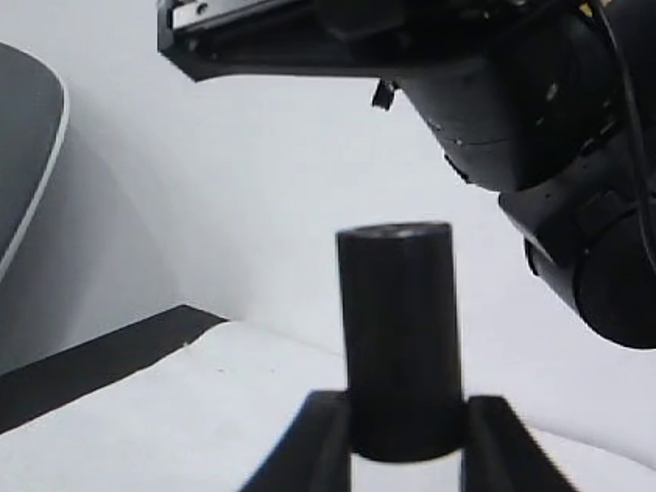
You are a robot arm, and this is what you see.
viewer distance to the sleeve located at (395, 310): 0.11 metres
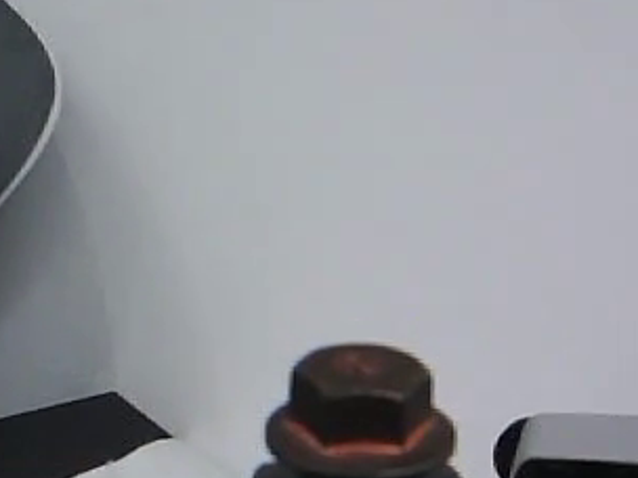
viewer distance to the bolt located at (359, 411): 0.10 metres
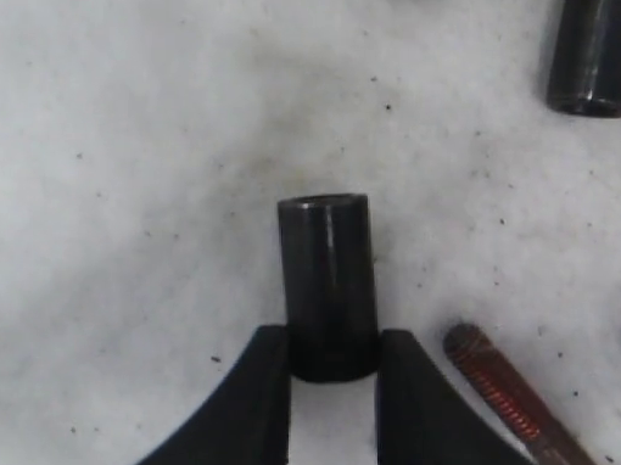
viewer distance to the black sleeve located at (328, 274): 0.11 metres
